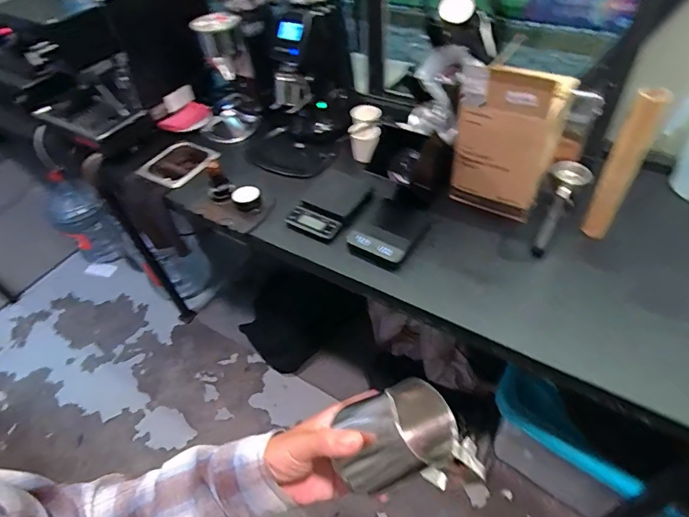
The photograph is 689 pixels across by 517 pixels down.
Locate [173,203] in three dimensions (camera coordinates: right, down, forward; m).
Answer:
(-0.450, -0.144, 1.153)

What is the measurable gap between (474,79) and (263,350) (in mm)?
1382

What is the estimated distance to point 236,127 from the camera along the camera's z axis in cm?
139.9

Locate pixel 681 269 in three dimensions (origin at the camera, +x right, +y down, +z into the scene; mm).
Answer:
(657, 22, 854)

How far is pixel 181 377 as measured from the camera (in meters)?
1.82

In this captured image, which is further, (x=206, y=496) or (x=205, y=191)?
(x=205, y=191)

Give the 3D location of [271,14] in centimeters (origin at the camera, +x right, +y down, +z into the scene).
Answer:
(-19.3, -64.7, 116.3)

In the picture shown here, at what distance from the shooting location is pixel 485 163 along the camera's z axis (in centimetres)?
92.2

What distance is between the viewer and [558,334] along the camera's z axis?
2.841 feet

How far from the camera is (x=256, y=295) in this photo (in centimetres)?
200.2

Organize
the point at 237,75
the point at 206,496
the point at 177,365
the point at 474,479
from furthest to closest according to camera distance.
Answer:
the point at 177,365 → the point at 474,479 → the point at 237,75 → the point at 206,496

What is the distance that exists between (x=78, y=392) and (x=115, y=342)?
237mm

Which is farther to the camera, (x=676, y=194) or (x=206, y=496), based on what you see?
(x=676, y=194)

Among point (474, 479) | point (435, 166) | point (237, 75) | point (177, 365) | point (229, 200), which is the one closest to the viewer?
point (435, 166)

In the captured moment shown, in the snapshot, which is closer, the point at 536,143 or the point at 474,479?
the point at 536,143

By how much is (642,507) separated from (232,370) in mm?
1421

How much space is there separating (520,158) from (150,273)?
1.71 m

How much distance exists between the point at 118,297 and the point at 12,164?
2.300ft

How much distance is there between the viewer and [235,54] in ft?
4.07

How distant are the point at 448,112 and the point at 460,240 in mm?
280

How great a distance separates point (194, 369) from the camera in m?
1.83

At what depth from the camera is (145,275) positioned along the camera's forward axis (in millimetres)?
2072

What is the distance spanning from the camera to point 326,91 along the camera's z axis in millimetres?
1154
